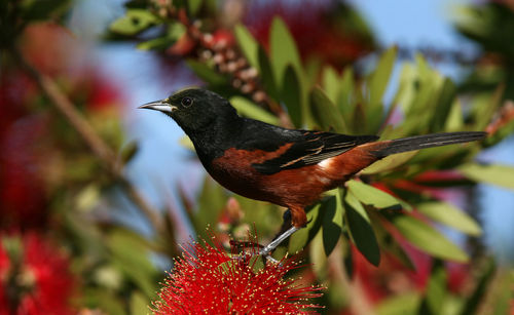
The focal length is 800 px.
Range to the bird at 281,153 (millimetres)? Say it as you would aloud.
three hundred seventy-four millimetres
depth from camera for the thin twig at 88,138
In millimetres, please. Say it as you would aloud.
four hundred seventy-one millimetres
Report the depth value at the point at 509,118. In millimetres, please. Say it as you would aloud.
four hundred twenty-two millimetres
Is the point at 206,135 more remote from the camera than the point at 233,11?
no
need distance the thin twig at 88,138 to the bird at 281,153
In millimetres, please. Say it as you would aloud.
one hundred forty-eight millimetres
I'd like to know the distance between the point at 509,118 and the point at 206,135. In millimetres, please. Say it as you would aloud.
one hundred sixty-five millimetres
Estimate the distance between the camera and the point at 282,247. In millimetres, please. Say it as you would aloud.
three hundred sixty-nine millimetres
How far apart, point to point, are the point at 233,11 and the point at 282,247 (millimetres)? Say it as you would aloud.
two hundred thirty-two millimetres
